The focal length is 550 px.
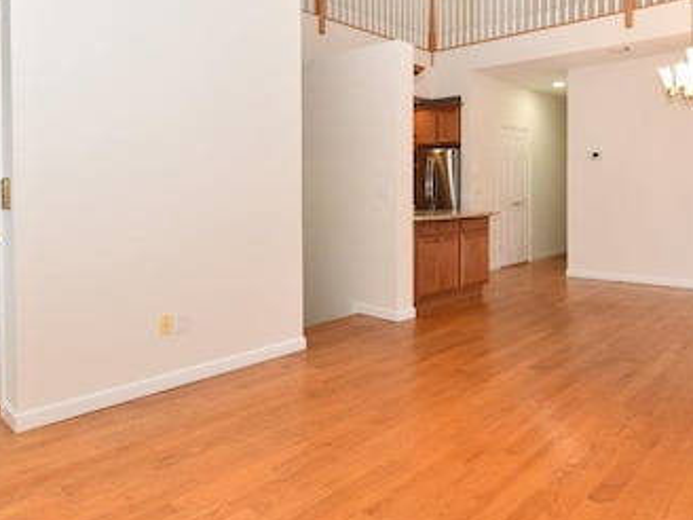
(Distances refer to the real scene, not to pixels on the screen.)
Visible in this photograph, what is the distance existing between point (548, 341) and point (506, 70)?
4.39 m

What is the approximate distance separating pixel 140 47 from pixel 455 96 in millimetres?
5325

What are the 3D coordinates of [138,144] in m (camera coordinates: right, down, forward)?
(-1.17, -0.67, 3.14)

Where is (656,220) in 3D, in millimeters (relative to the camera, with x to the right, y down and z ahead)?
(3856, -507, 6508)

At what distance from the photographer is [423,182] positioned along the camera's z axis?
8.01 meters

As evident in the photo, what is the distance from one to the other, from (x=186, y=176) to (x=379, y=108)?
6.99 feet

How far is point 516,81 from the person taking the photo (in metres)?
7.89

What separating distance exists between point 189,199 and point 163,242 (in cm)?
30

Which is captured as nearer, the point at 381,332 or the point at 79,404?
the point at 79,404

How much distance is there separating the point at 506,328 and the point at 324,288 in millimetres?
1892

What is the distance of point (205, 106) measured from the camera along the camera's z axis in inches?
134

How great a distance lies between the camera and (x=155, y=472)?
252 centimetres

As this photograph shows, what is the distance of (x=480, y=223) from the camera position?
5.91 meters

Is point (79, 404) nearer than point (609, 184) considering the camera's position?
Yes

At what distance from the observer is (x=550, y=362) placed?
3.80 m

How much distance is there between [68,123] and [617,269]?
6.44 metres

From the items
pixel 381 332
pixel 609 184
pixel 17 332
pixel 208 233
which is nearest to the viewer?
pixel 17 332

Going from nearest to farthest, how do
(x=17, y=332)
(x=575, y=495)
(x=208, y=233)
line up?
(x=575, y=495) → (x=17, y=332) → (x=208, y=233)

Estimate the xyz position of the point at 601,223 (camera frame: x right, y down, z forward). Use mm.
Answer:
(3378, -514, 6974)

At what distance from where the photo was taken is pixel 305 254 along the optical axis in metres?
5.83

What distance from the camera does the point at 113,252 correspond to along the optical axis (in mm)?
3126

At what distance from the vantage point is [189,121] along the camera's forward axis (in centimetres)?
333
